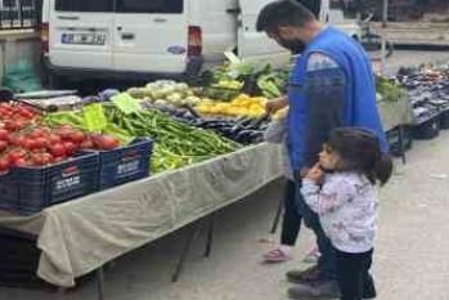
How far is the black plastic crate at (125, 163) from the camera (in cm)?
441.8
